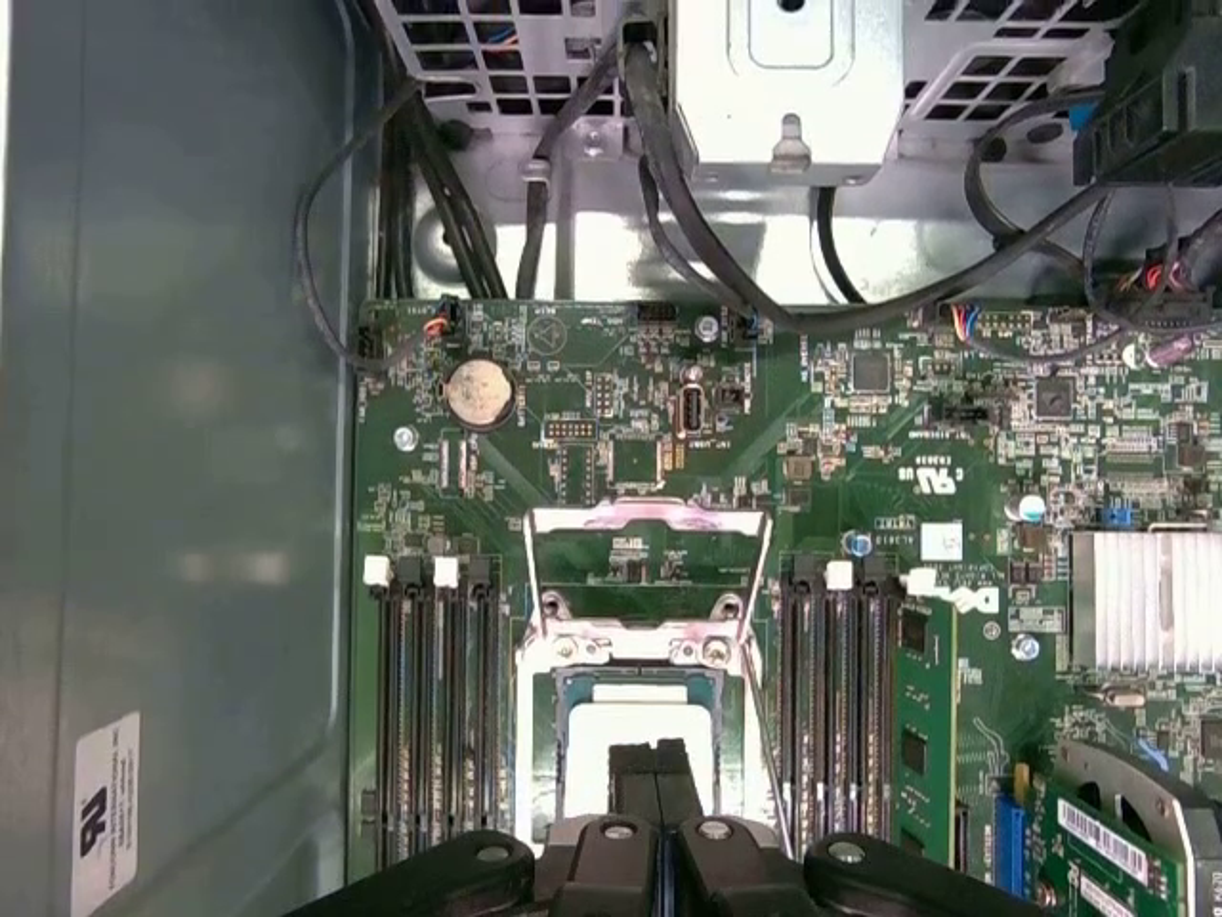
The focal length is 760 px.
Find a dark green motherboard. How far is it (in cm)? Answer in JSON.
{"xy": [898, 457], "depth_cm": 23.8}
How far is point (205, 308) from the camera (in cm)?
15.4
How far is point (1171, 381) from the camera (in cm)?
23.8
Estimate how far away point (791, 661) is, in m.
0.23
